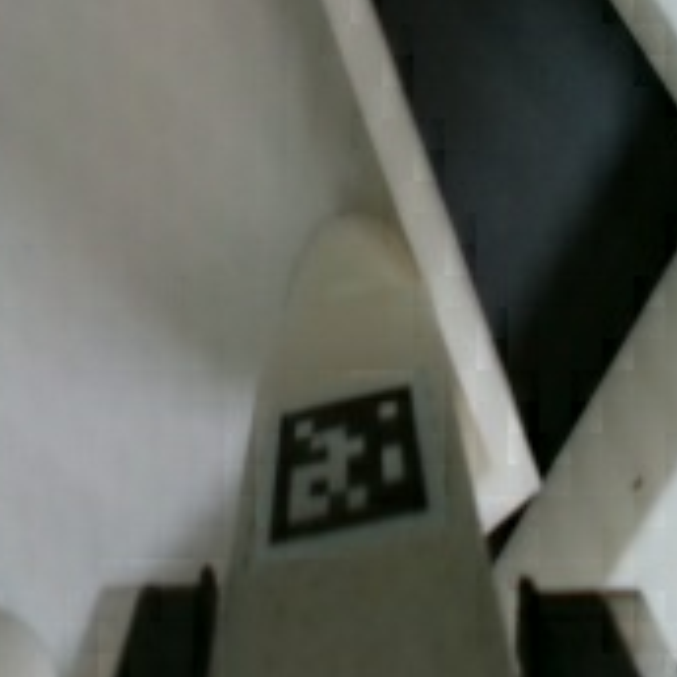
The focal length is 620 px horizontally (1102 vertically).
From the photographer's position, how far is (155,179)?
13.9 centimetres

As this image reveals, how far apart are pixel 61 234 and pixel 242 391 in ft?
0.152

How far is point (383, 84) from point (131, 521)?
0.290 ft

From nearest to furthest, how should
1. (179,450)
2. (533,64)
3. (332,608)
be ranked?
(332,608), (533,64), (179,450)

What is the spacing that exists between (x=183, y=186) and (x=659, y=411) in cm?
10.6

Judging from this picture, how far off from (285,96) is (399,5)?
2.7 centimetres

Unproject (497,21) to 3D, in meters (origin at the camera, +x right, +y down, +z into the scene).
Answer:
(0.033, -0.037, 0.130)

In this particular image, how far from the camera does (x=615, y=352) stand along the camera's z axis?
5.75 inches

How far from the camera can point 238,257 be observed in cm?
14.3

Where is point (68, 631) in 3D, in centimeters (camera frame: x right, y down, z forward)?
(-6.7, 4.1, 15.5)

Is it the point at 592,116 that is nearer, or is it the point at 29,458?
the point at 592,116

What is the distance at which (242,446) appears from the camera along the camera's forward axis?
15.3 centimetres

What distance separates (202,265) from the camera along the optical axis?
0.470ft

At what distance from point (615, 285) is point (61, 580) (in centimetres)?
14.0

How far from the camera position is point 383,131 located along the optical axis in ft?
0.433

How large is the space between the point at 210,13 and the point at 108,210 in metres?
0.035

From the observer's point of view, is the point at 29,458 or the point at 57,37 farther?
the point at 29,458

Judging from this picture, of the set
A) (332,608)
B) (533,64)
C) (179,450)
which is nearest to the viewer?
(332,608)

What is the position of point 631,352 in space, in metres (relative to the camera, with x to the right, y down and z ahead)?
(0.067, 0.002, 0.143)

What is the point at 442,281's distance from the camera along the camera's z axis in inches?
5.29

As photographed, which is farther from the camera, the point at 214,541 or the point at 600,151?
the point at 214,541

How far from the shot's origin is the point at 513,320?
145 millimetres

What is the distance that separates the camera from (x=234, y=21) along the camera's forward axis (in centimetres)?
13.1
